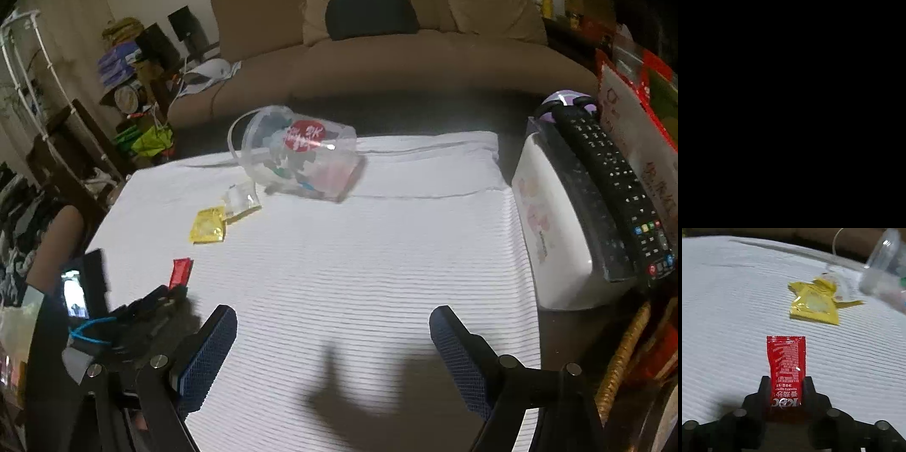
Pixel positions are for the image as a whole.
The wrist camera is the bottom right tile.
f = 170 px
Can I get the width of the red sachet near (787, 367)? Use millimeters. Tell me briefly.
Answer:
roughly 28 mm
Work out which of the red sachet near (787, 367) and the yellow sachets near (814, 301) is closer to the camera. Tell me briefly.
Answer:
The red sachet.
